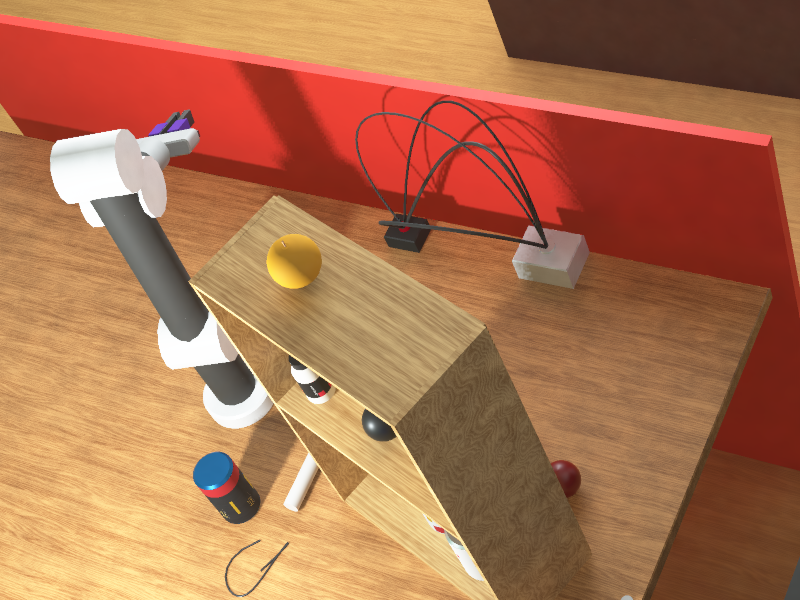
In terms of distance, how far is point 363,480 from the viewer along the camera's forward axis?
247.2 centimetres

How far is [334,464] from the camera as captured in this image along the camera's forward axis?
7.875ft

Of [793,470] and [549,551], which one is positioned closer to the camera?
[549,551]

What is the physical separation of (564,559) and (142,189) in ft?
2.601

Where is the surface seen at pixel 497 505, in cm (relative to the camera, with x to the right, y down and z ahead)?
(12.4, 26.2, 203.8)

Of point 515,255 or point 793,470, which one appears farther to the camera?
point 793,470

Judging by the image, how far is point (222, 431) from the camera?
2.621 meters

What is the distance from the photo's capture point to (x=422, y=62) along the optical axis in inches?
157.63

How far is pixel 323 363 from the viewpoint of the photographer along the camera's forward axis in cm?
187.6

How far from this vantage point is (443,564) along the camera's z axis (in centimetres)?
234.6

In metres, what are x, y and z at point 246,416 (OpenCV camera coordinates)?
(-0.248, 0.188, 2.587)

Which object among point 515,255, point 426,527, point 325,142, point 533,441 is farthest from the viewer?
point 325,142

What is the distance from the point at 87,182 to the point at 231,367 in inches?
18.05

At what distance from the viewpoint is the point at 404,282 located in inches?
75.16

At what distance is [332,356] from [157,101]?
121.8cm

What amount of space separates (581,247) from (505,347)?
0.665 feet

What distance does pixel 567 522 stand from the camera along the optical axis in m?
2.195

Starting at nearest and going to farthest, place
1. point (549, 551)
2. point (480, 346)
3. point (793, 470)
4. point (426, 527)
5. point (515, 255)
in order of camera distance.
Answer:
point (480, 346)
point (549, 551)
point (426, 527)
point (515, 255)
point (793, 470)

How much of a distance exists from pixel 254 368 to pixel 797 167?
1.720 meters

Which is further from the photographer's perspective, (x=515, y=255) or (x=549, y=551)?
(x=515, y=255)

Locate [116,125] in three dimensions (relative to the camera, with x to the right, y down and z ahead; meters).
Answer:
(-0.552, -0.340, 3.112)

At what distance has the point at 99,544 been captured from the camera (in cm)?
256.6

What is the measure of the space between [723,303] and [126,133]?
94.3 cm
